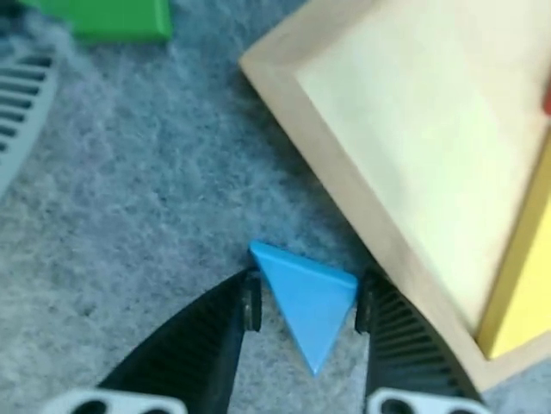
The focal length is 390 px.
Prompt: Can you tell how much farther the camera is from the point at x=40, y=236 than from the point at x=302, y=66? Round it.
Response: 2 centimeters

